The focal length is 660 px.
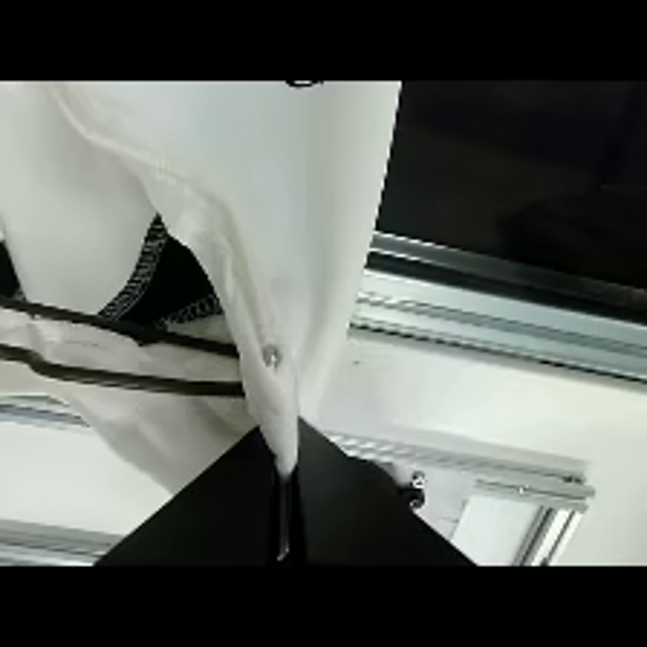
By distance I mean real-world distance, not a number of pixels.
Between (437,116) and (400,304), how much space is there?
4.41 inches

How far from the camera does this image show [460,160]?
0.378 meters

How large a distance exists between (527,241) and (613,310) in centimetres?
7.9

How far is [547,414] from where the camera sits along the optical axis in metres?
0.460

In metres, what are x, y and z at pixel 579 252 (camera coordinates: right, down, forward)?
(0.183, -0.065, 0.406)

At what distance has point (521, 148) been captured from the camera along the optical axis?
1.232ft

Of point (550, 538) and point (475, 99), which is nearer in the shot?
point (475, 99)

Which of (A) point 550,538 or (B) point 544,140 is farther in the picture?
(A) point 550,538

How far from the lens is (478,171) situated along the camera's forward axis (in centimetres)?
38.1

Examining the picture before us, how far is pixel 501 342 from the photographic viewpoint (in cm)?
43.1

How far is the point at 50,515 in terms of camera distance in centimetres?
49.0

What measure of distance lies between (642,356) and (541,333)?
7.3cm

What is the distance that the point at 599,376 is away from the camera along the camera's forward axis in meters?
0.446

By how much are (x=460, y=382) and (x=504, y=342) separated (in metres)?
0.039

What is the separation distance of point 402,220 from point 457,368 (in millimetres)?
109

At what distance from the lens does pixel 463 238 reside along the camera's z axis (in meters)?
0.400

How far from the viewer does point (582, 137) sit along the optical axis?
37.3cm

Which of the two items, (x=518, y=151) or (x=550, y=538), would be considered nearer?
(x=518, y=151)

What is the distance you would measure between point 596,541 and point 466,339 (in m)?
0.221

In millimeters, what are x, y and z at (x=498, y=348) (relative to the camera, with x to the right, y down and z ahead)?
(142, -7, 433)

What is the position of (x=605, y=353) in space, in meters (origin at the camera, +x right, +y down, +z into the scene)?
(0.214, -0.004, 0.438)
